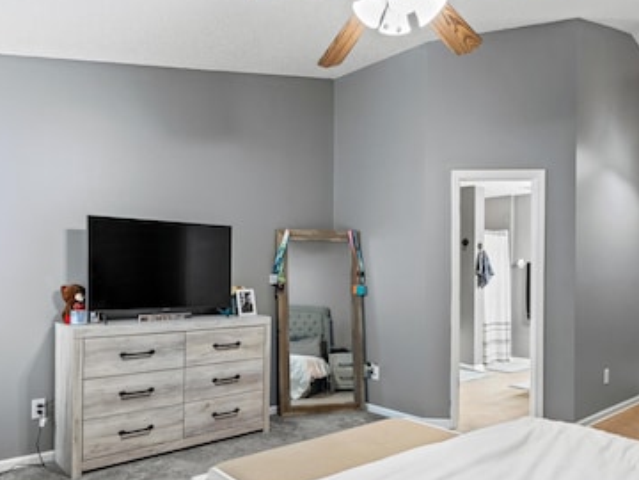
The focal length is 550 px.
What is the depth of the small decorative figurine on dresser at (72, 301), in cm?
352.5
